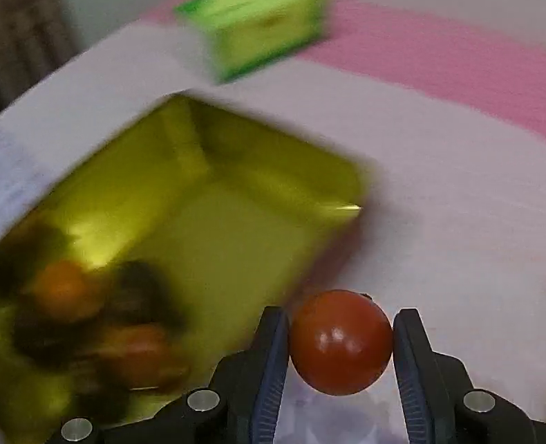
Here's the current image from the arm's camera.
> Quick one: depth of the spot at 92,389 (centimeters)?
around 19.4 centimeters
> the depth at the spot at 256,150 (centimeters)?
around 28.6 centimeters
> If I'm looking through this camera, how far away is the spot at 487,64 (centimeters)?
around 34.6 centimeters
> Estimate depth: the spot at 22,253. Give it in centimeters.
around 25.3 centimeters
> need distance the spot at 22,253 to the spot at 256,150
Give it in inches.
around 7.0 inches
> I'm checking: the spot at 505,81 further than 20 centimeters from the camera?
yes
